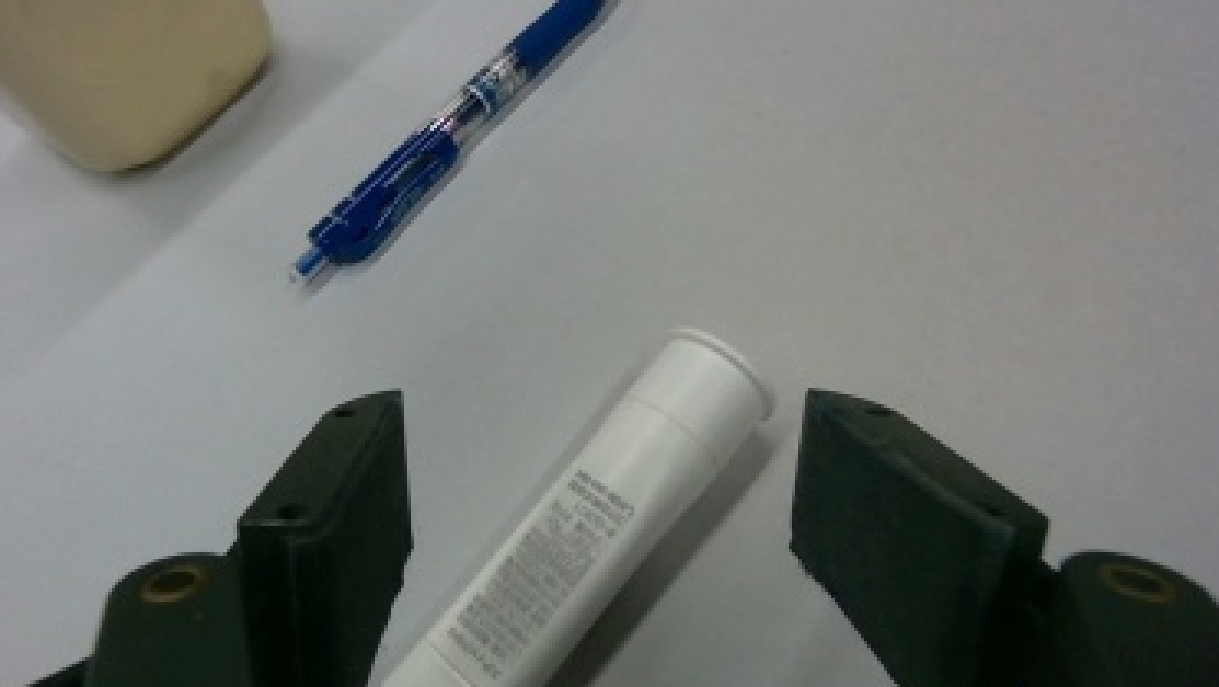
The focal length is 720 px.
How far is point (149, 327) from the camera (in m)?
0.20
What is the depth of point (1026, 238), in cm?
16.4
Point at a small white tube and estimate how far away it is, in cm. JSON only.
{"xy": [589, 547], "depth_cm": 12.6}
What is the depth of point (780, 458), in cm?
14.9
